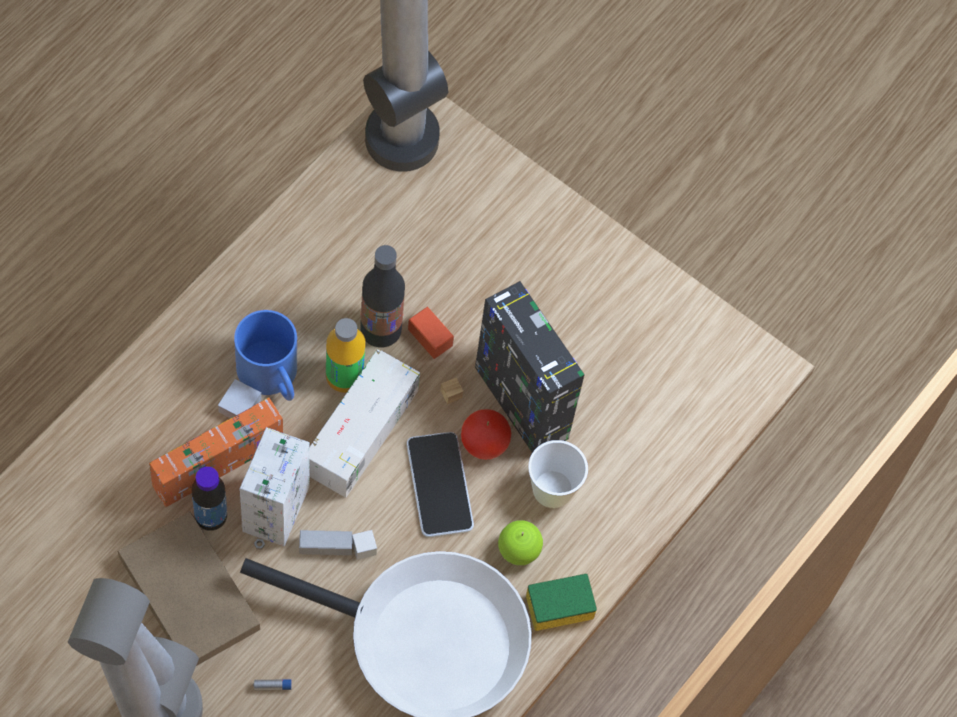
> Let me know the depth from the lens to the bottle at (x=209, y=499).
approx. 325 cm
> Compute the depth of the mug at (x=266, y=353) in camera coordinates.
approx. 346 cm
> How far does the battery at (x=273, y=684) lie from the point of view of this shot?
approx. 324 cm
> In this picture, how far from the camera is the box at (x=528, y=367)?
approx. 325 cm
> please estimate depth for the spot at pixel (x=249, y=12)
approx. 455 cm
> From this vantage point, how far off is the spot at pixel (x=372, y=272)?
approx. 333 cm
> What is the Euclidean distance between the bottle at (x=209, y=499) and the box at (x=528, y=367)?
approx. 46 cm
